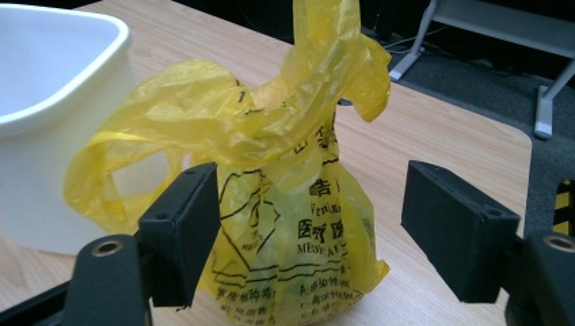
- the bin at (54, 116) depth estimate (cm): 14.4
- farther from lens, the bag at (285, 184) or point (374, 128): point (374, 128)
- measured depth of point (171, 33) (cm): 52.6
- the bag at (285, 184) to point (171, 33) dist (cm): 49.5
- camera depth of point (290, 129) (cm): 12.0
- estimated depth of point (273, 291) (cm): 16.4
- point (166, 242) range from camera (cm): 6.6
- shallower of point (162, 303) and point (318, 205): point (162, 303)
